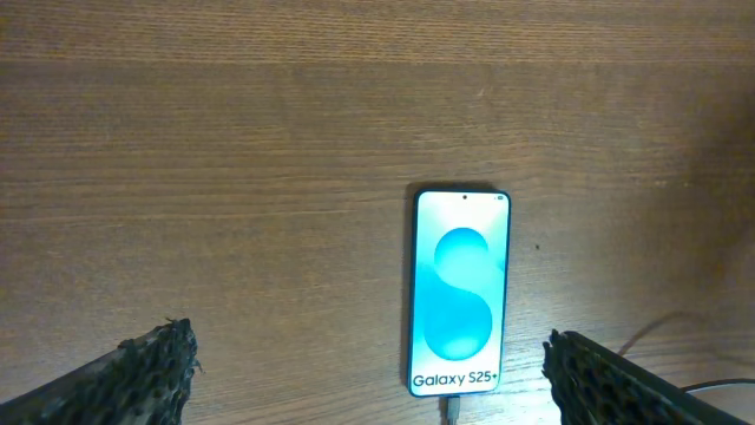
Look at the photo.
The distance from the fingertips to the phone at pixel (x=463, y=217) is 8 inches.
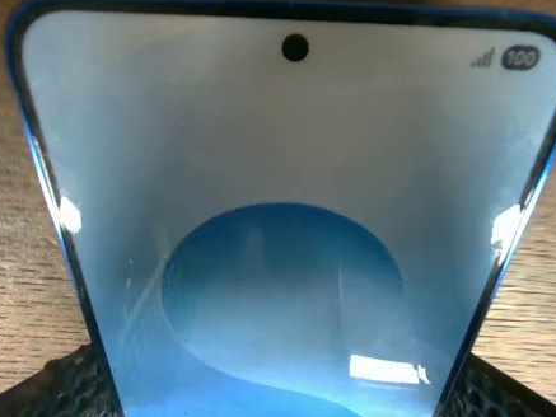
The distance from the fingertips to the phone is 2 inches.
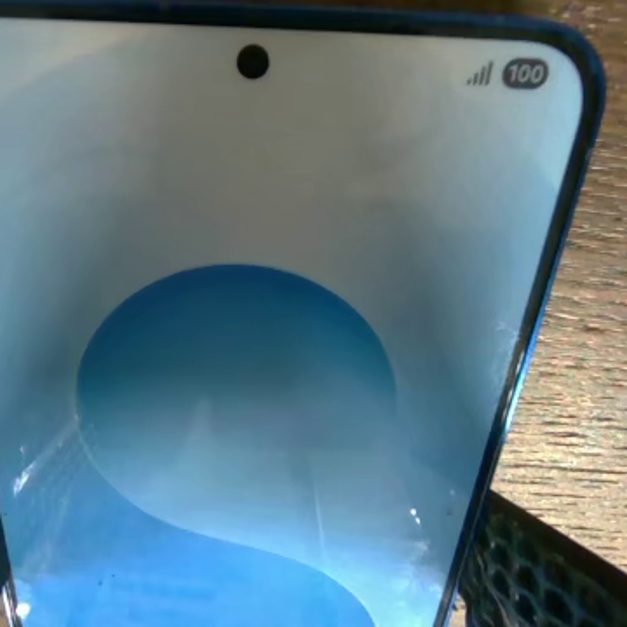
The distance from the fingertips to the phone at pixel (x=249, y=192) is 2 inches.
